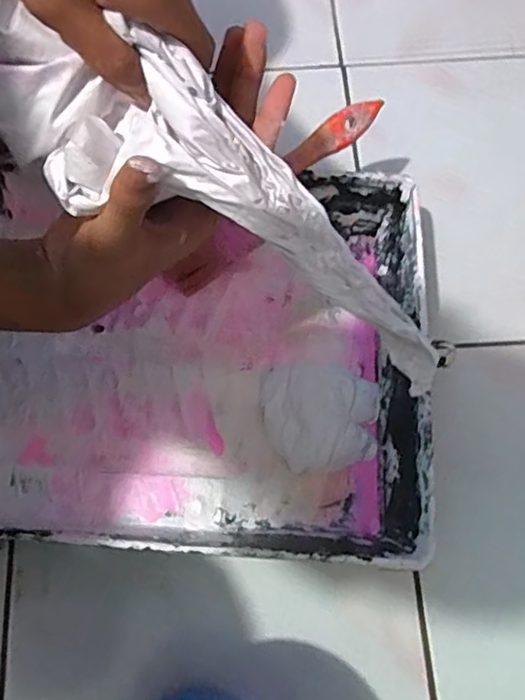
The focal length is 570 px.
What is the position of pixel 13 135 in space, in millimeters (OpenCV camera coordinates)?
(-122, -105, 270)

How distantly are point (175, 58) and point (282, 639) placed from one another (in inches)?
15.00

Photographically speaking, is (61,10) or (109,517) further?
(109,517)

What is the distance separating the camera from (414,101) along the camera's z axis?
58.0 centimetres

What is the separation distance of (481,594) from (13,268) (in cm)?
39.4

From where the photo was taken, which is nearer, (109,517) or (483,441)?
(109,517)

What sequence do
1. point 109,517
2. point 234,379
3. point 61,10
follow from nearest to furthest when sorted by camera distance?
point 61,10 < point 109,517 < point 234,379

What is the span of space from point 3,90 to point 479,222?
16.66 inches

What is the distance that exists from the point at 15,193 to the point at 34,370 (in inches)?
5.99

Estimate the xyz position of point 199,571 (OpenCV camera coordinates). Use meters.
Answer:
(-0.049, 0.166, 0.429)

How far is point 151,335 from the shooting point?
1.476 ft

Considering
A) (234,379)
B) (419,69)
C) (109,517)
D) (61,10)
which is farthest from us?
(419,69)

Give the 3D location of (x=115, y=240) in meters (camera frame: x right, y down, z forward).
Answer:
(-0.070, -0.052, 0.266)

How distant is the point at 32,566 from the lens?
419 millimetres

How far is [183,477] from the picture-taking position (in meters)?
0.420

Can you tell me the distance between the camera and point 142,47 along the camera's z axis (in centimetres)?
24.1

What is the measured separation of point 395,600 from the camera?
0.433 metres

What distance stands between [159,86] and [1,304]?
14.5cm

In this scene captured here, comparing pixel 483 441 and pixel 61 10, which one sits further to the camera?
pixel 483 441

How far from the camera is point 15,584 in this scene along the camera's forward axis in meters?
0.415

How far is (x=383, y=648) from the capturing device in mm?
420

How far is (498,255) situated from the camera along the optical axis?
1.733ft

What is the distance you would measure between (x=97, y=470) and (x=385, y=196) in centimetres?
31.3
